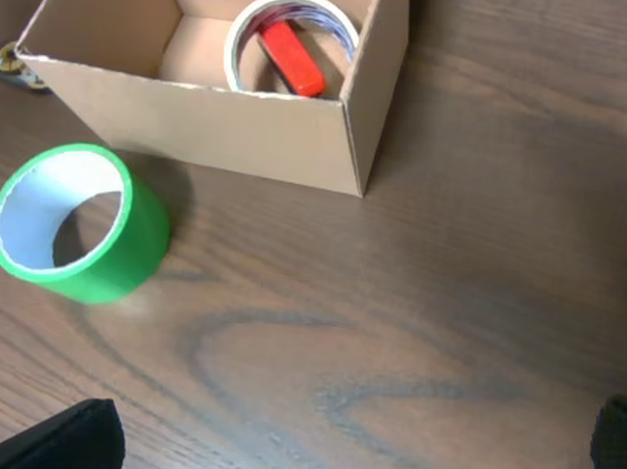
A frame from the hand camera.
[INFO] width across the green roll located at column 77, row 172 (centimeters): 9.9
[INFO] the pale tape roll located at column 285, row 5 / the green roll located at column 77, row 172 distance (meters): 0.174
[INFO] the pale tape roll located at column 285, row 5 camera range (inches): 12.8
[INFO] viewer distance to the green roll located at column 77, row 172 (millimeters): 321
